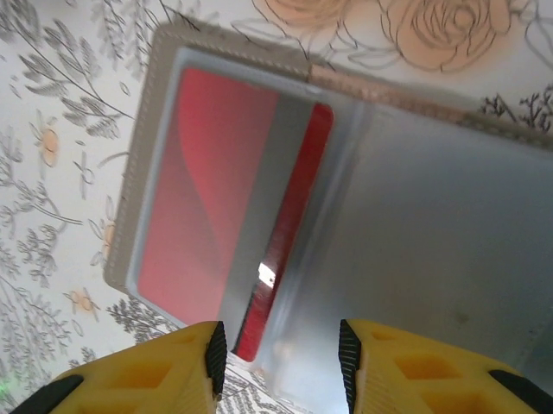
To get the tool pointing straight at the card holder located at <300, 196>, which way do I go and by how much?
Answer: Right 0.5 cm and up 3.4 cm.
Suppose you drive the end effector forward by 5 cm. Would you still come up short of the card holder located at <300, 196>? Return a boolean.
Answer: False
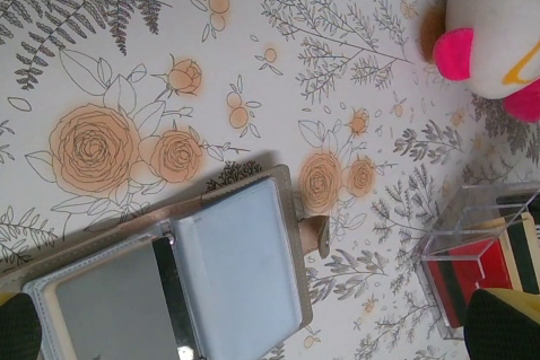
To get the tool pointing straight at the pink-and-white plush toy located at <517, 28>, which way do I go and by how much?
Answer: Right 18.9 cm and up 1.6 cm.
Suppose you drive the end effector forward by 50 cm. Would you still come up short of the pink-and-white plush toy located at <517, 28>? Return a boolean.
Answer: False
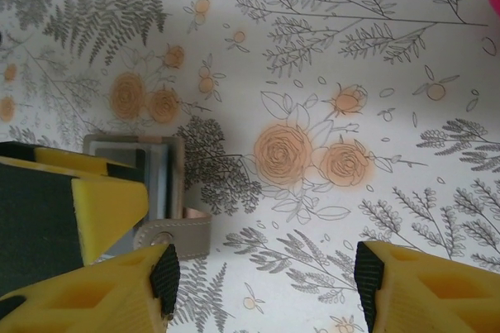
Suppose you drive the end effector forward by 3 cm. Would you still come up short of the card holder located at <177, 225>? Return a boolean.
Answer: True
